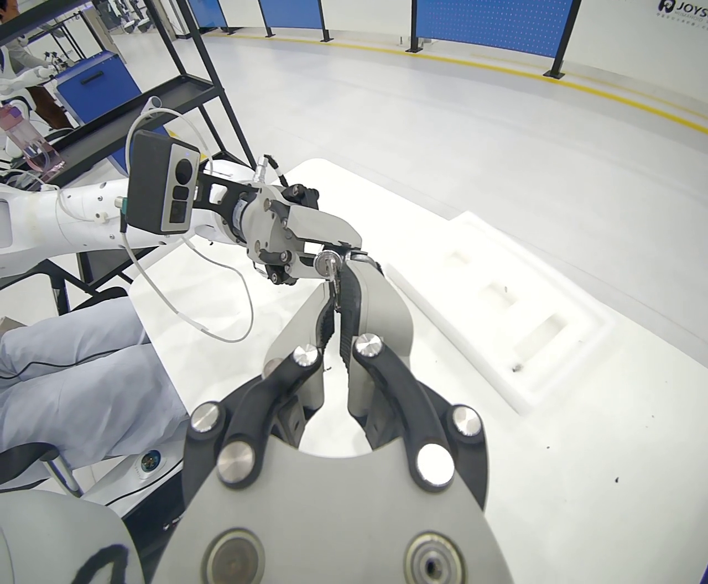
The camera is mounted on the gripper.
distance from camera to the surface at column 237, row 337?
Approximately 482 mm
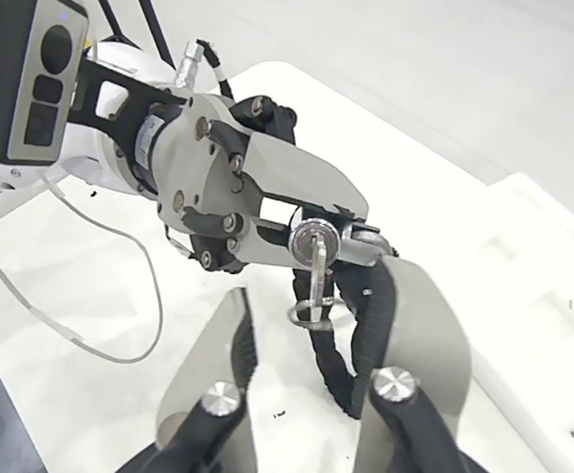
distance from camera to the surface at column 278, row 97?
Approximately 697 mm
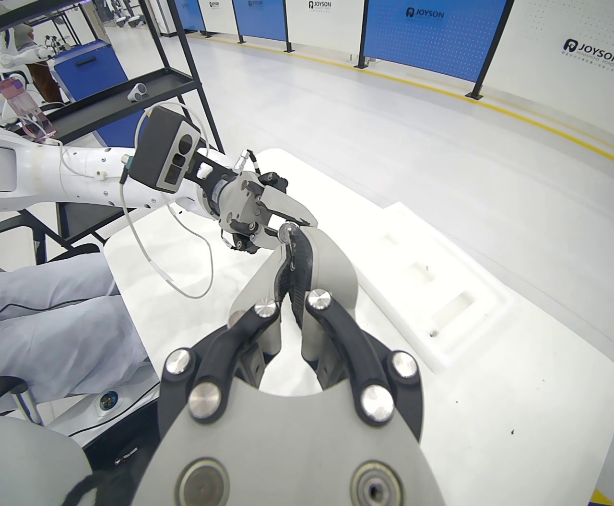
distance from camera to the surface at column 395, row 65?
Approximately 2942 mm
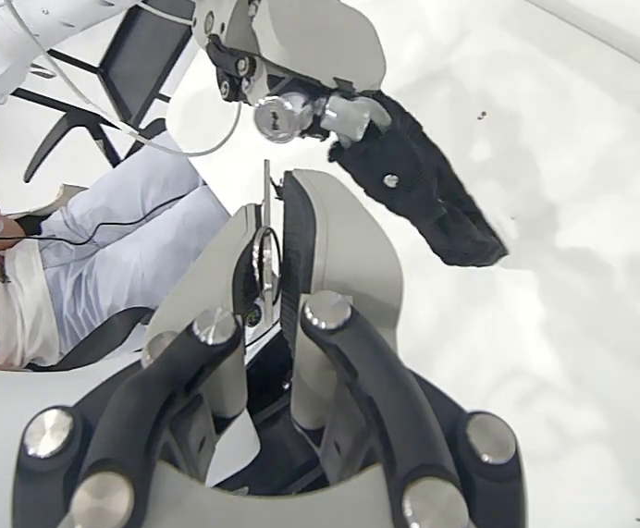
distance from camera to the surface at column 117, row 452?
Approximately 65 mm
